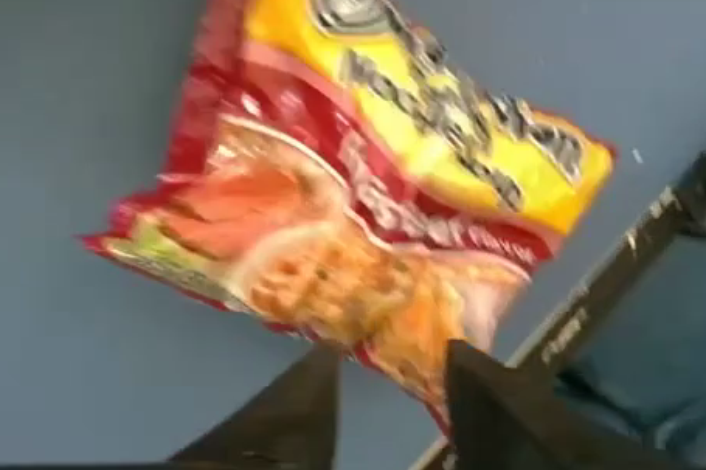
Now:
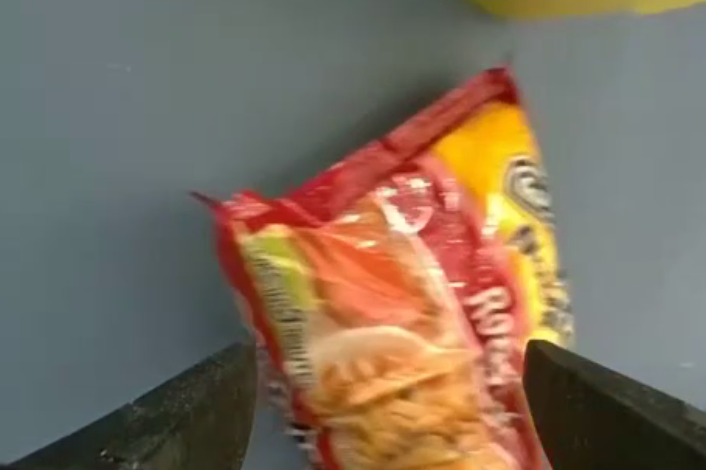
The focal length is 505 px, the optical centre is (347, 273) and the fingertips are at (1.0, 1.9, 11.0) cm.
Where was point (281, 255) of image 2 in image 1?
[153, 242]
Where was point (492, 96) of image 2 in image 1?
out of view
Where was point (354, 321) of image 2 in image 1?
[241, 250]
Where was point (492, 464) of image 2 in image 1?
[467, 275]
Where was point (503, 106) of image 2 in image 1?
out of view
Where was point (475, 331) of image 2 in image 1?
[351, 182]
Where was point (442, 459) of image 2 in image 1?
[392, 303]
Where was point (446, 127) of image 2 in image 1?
[238, 10]
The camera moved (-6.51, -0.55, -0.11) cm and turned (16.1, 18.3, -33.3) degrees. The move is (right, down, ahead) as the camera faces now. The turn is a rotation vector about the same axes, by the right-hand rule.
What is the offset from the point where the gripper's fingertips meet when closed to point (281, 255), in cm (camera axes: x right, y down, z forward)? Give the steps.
Match in image 1: (153, 242)
Lens distortion: small
Without the rotation = (153, 242) rotated by (-16.1, -18.3, 33.3) degrees = (-35, 213)
Shift in x = -35 − 281 = -316 px
Pixels from centre = -35 − 347 = -382 px
Depth = (focal length × move right − pixels from centre × move ahead) ÷ shift = (505 × (-6.51) − (-382) × (-0.11)) ÷ (-316) = (-3287.55 − 42.02) ÷ (-316) = -3329.57 ÷ (-316) = 10.5 cm
Right of the camera = (x − centre x) × depth ÷ focal length = (281 − 347) × 10.5 ÷ 505 = -1.4 cm
Down from the camera = (y − centre y) × depth ÷ focal length = (255 − 273) × 10.5 ÷ 505 = -0.4 cm
From the fingertips = (right, down, depth) − fingertips = (-1.4, -0.4, 10.5) − (1.0, 1.9, 11.0) = (-2.4, -2.3, -0.5) cm
Between the fingers? no
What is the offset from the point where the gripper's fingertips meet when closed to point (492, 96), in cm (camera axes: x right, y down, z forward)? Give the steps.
Match in image 1: out of view, so can't triangulate
Depth ≈ 14.3 cm
Right of the camera = (x − centre x) × depth ÷ focal length = (492 − 347) × 14.3 ÷ 505 = 4.1 cm
Down from the camera = (y − centre y) × depth ÷ focal length = (96 − 273) × 14.3 ÷ 505 = -5.0 cm
From the fingertips = (right, down, depth) − fingertips = (4.1, -5.0, 14.3) − (1.0, 1.9, 11.0) = (3.1, -6.9, 3.3) cm
Between the fingers? no
